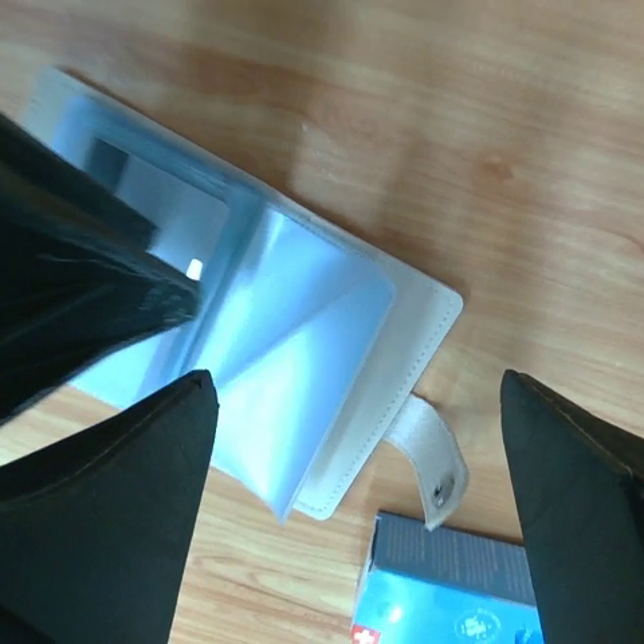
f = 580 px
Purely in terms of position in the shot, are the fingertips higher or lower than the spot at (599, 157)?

lower

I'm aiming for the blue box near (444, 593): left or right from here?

right

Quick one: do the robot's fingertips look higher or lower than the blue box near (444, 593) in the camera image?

higher

